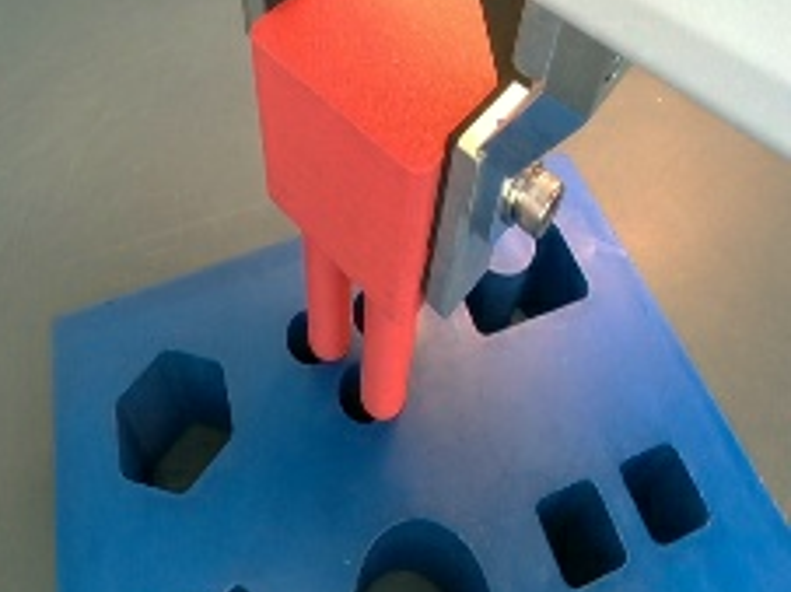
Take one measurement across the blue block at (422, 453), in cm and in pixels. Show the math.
Real span ≈ 23.6 cm
Edges: (57, 453), (740, 453)
Span in the image = 740 − 57 = 683 px
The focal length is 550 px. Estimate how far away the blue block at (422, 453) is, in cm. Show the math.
Depth = focal length × real span / span in the image = 550 × 23.6 / 683 = 19.0 cm
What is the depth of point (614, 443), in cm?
19.0
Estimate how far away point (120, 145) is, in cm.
32.1
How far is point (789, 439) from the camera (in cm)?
24.4
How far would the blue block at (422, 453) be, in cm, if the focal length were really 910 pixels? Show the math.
Depth = focal length × real span / span in the image = 910 × 23.6 / 683 = 31.4 cm
